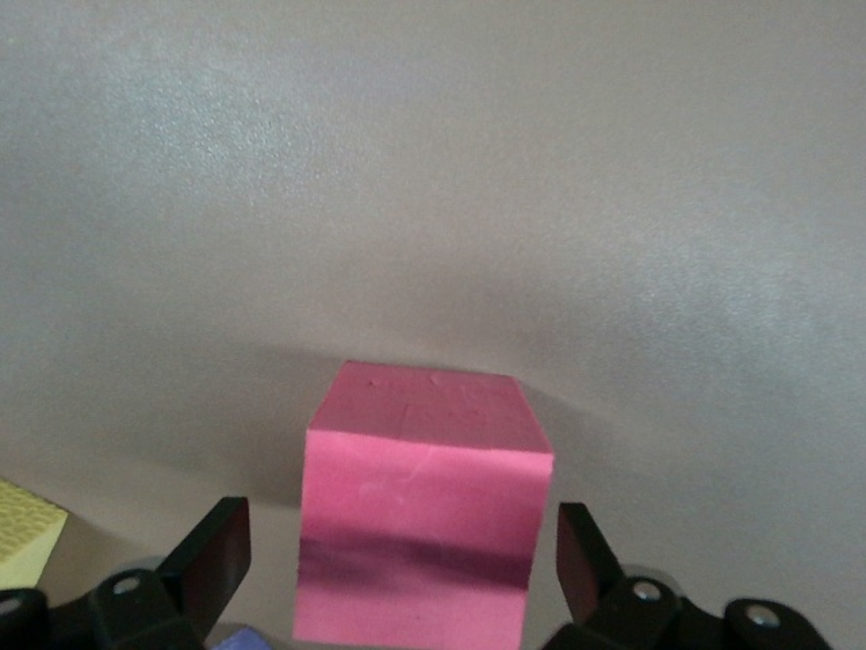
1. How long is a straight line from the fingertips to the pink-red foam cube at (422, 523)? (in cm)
3.8
